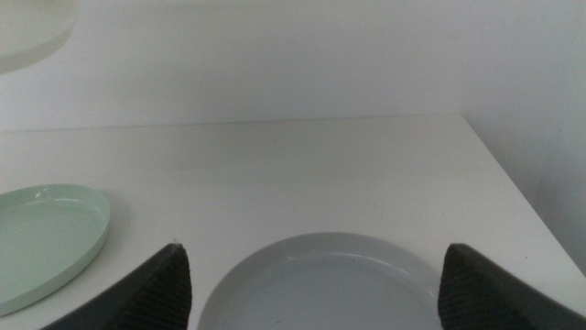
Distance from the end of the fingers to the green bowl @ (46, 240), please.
Approx. 0.375 m
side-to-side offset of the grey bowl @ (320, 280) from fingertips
Right by 0.015 m
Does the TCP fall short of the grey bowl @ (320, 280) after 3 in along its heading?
Yes
